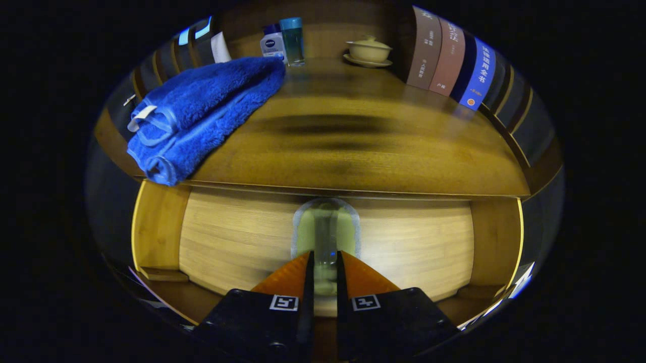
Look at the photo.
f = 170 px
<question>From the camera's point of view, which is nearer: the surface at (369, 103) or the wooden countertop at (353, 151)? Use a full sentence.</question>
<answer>Between the surface at (369, 103) and the wooden countertop at (353, 151), the one more in the foreground is the wooden countertop at (353, 151).</answer>
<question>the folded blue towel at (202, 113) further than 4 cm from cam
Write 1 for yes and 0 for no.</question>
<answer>1</answer>
